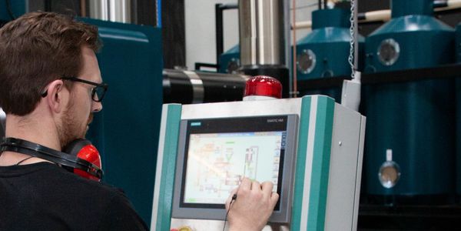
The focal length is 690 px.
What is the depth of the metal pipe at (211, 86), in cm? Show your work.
Edges: (162, 85), (244, 90)
Actual size ≈ 29.9 cm
Apparent size = √((244 − 162)² + (90 − 85)²) = 82 px
Depth = focal length × actual size ÷ apparent size = 690 × 29.9 ÷ 82 = 251.6 cm
